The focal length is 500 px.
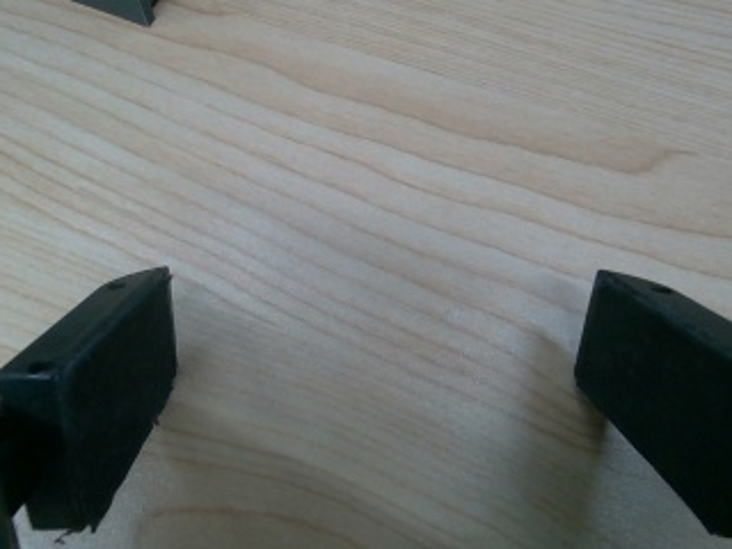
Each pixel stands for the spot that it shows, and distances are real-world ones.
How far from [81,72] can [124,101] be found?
1.9 cm

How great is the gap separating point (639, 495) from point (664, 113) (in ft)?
0.329

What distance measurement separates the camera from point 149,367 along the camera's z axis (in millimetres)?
77

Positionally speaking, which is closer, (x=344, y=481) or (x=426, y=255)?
(x=344, y=481)

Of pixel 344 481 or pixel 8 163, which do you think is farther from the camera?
pixel 8 163

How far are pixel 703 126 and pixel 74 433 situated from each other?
6.28 inches

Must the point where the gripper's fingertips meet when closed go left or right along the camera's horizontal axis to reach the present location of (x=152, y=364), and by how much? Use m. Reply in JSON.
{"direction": "left", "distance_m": 0.034}

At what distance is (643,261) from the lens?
118mm

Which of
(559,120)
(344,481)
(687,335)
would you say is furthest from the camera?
(559,120)

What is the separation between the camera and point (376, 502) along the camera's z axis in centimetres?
9.1

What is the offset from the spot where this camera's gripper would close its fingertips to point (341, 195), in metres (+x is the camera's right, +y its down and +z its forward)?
(-0.006, -0.026, 0.009)

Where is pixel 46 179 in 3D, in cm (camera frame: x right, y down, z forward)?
(-8.1, -2.4, 11.9)

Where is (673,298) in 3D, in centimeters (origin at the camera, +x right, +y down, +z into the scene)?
(4.6, 0.4, 7.9)

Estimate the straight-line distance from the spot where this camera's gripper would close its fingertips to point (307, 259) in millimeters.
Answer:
16

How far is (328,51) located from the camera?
0.476 ft

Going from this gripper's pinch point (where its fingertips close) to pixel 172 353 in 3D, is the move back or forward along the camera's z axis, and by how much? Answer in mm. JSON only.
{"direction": "back", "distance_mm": 19}

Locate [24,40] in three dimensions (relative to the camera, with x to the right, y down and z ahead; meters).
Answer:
(-0.104, -0.071, 0.142)

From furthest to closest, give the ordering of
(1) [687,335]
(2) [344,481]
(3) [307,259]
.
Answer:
(3) [307,259] → (2) [344,481] → (1) [687,335]

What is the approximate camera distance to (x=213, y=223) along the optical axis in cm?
11.6

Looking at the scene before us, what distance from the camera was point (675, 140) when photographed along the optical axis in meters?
0.136

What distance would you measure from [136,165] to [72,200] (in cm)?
1.8

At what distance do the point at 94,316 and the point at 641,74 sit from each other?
154 mm

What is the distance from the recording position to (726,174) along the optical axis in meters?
0.131

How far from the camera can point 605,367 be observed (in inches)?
3.35

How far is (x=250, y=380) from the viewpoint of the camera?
3.91 inches
